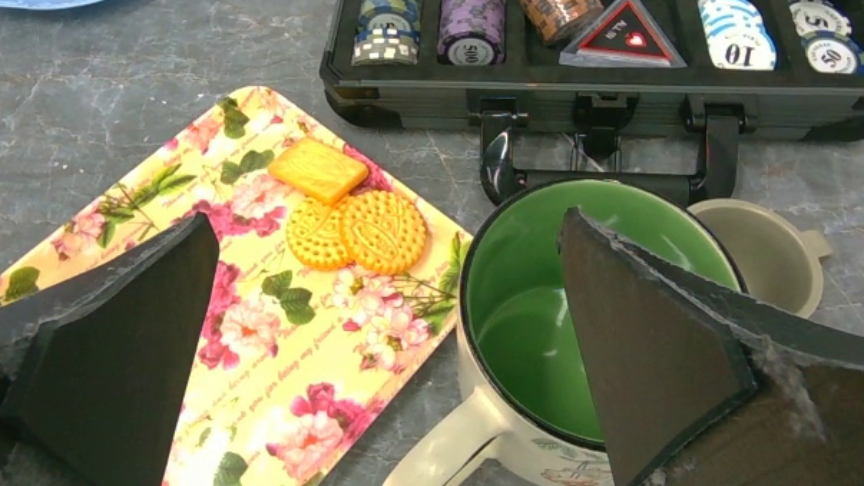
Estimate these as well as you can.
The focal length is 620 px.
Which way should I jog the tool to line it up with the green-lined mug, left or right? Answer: right
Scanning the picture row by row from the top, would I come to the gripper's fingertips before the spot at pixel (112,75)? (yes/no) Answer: no
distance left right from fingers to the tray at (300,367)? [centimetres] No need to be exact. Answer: left 5 cm
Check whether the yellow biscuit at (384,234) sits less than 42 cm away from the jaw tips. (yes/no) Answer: yes
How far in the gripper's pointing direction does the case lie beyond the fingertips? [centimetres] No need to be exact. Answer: 16 cm
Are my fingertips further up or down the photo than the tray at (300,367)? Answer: up
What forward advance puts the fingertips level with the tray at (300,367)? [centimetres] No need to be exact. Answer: 4 cm
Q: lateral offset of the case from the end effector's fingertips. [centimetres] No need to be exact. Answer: right 17 cm
